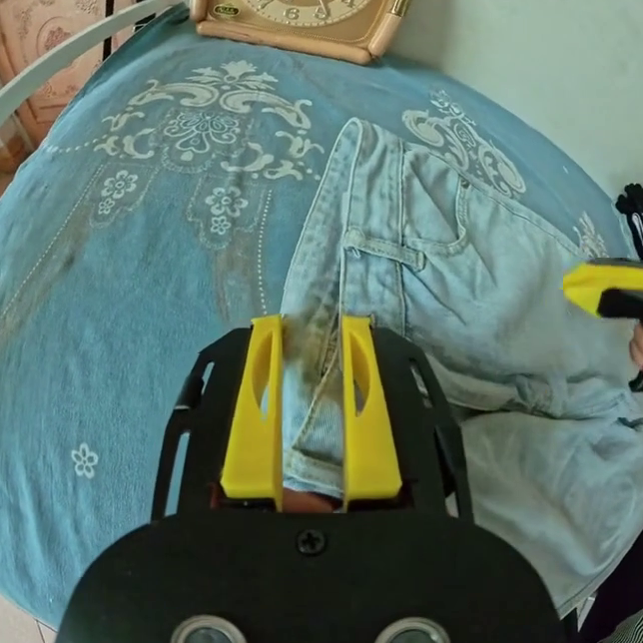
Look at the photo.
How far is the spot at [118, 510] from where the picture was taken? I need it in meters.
Approximately 0.142 m.

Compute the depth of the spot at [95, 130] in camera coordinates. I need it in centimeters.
Its depth is about 23.7 cm.

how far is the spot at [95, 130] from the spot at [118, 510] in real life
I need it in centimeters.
Close to 42.1 cm.

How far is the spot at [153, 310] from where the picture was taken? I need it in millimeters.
The depth is 199 mm.

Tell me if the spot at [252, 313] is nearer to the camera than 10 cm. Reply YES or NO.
NO

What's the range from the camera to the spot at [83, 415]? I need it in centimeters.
Looks like 15.7 cm.

